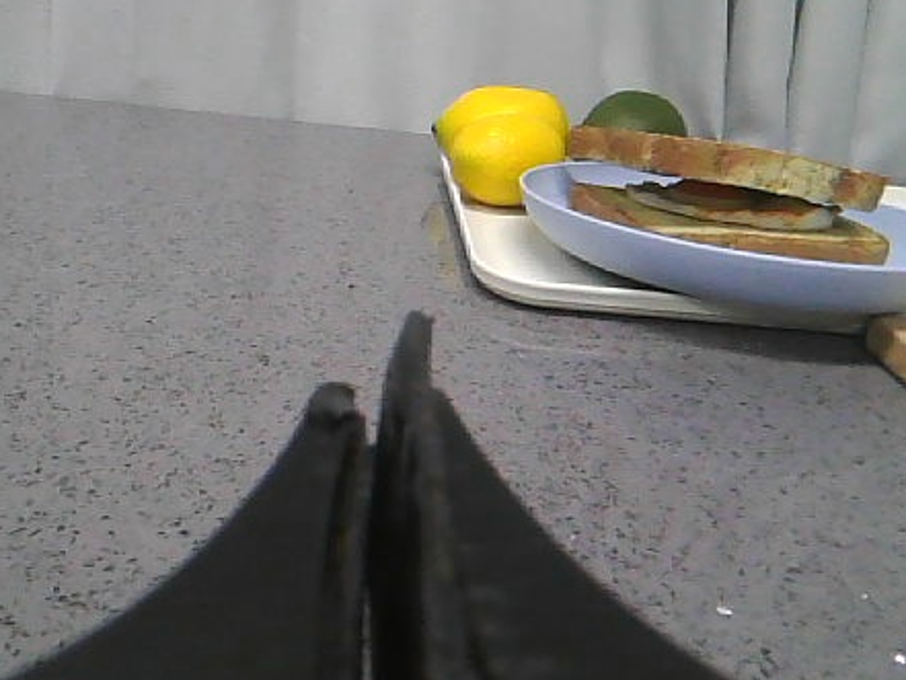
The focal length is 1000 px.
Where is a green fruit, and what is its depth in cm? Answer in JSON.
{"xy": [627, 109], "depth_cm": 64.3}
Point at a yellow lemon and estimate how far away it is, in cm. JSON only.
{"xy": [481, 101], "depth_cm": 64.3}
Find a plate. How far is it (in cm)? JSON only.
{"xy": [870, 286], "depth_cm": 41.7}
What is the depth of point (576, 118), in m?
0.801
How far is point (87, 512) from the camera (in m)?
0.281
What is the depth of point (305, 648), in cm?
6.1
